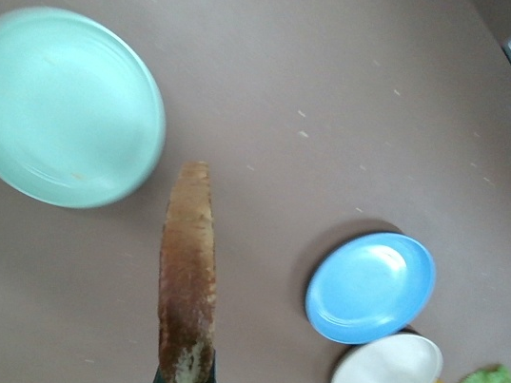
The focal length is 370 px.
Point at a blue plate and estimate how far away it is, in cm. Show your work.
Position in the image: (374, 283)
Opposite edges: (309, 318), (431, 257)
Apparent size = sqrt((431 - 309)^2 + (318 - 257)^2) = 136 px
Actual size: about 19.7 cm
Depth = focal length * actual size / apparent size = 370 * 19.7 / 136 = 53.6 cm
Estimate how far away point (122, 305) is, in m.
0.531
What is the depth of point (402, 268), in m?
0.558
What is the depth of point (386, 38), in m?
0.412
